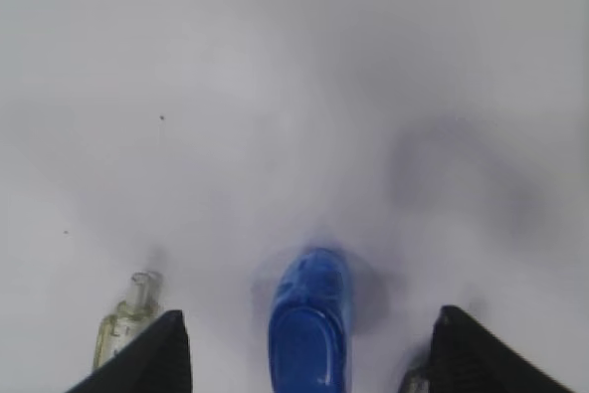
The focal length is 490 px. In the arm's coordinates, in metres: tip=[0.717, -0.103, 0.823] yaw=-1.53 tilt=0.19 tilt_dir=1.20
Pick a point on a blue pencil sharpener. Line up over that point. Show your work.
Blue pencil sharpener: pixel (311, 341)
Going straight down, the gripper lands at: (307, 322)
Offset right in the picture: about 0.002 m
Offset up in the picture: about 0.000 m
Picture right, in the arm's axes = (cos(yaw), sin(yaw)) = (cos(-1.53), sin(-1.53)) = (0.041, -0.999)
Picture up, in the arm's axes = (-sin(yaw), cos(yaw)) = (0.999, 0.041)
Move = offset right * picture right + offset up * picture up = 0.002 * (0.041, -0.999) + 0.000 * (0.999, 0.041) = (0.000, -0.002) m
Target = tip + move = (0.717, -0.103) + (0.000, -0.002) = (0.717, -0.105) m
Length of the move = sqrt(0.000^2 + (-0.002)^2) = 0.002 m
Lined up to begin with (within 0.02 m)? 0.002 < 0.02, so yes
